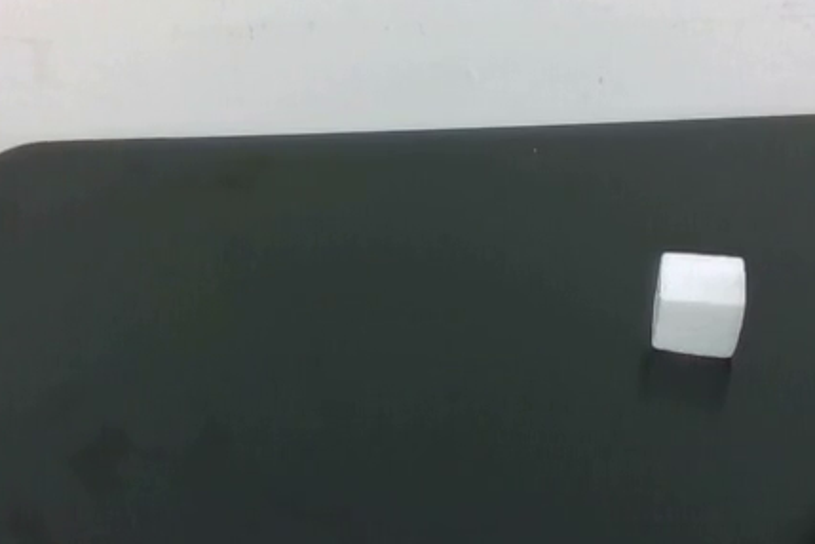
[request] Judging by the image, how wide do you think the white cube is, in m? A rough figure will do. Number only.
[reply] 0.03
[request] Report the depth value at the white cube. [m] A rough figure will do. Number only.
[reply] 0.46
